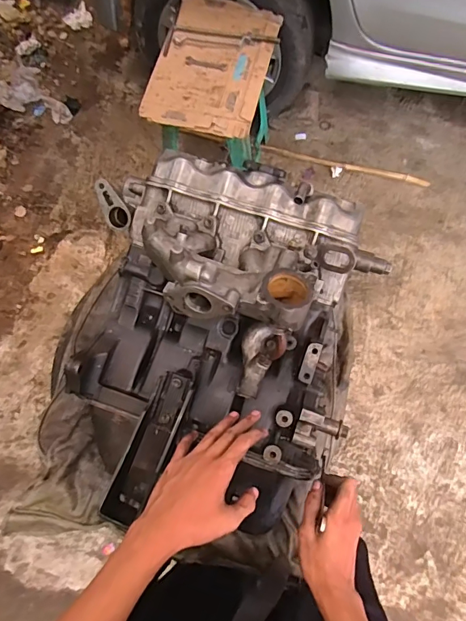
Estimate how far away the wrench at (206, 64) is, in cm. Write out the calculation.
Edges: (185, 60), (226, 67)
Physical size across the line of sight: about 11.2 cm
Size in the image = sqrt((226 - 185)^2 + (67 - 60)^2) = 42 px
Focal length: about 430 px
Distance from the camera = focal length * physical size / size in the image = 430 * 11.2 / 42 = 114.7 cm
